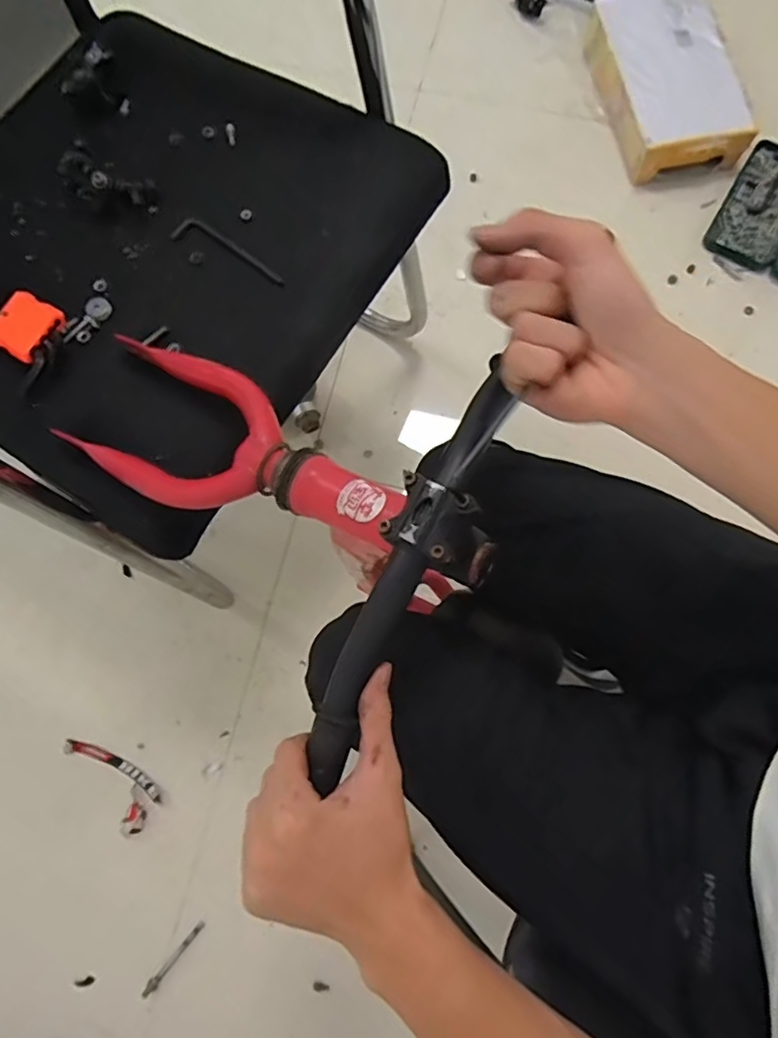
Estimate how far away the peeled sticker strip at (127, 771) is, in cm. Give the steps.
Endpoints: (70, 738), (138, 834)
Actual size ≈ 17.2 cm
Size in the image = sqrt((138 - 70)^2 + (834 - 738)^2) = 118 px
Focal length ≈ 600 px
Distance from the camera = focal length * actual size / size in the image = 600 * 17.2 / 118 = 87.5 cm
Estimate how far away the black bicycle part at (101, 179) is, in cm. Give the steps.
Endpoints: (60, 158), (153, 212)
Actual size ≈ 10.3 cm
Size in the image = sqrt((153 - 60)^2 + (212 - 158)^2) = 108 px
Distance from the camera = focal length * actual size / size in the image = 600 * 10.3 / 108 = 57.2 cm
